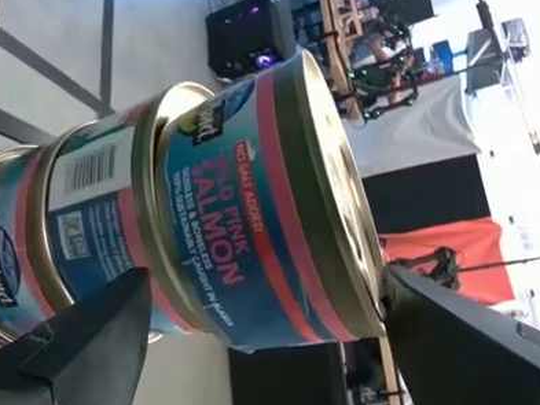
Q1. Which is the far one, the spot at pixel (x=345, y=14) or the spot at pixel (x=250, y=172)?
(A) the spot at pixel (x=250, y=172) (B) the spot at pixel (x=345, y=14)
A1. B

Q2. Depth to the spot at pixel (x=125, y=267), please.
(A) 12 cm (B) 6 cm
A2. A

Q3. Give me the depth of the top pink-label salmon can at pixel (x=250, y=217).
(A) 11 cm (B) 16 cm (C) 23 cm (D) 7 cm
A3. A

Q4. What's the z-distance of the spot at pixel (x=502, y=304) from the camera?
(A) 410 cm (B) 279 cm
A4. A

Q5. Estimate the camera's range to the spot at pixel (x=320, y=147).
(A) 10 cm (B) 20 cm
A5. A

